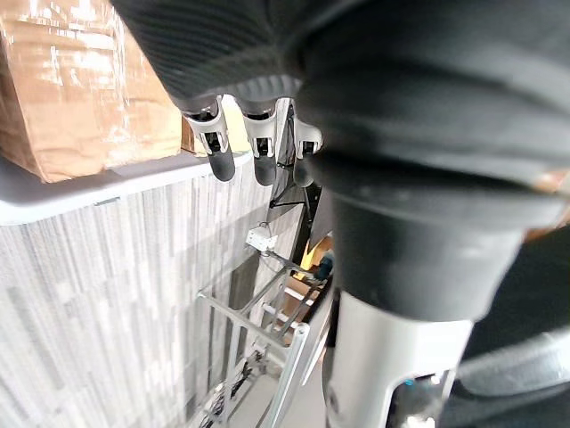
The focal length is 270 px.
Q1. Find the depth of the surface at (x=92, y=67).
(A) 219 mm (B) 410 mm (C) 117 mm
A1. A

Q2. Find the depth of the surface at (x=69, y=64).
(A) 570 mm (B) 206 mm (C) 949 mm (D) 342 mm
A2. B

Q3. Find the depth of the surface at (x=150, y=97).
(A) 796 mm (B) 464 mm (C) 270 mm (D) 1366 mm
A3. C

Q4. Find the depth of the surface at (x=183, y=92).
(A) 153 mm (B) 97 mm (C) 62 mm
A4. B

Q5. Find the depth of the surface at (x=76, y=379).
(A) 977 mm (B) 1475 mm
A5. A

Q6. Find the depth of the surface at (x=171, y=291).
(A) 774 mm (B) 1254 mm
A6. B

Q7. From where this photo was taken, how far away is the surface at (x=145, y=369)?
(A) 357 mm (B) 688 mm (C) 185 mm (D) 1326 mm
A7. D

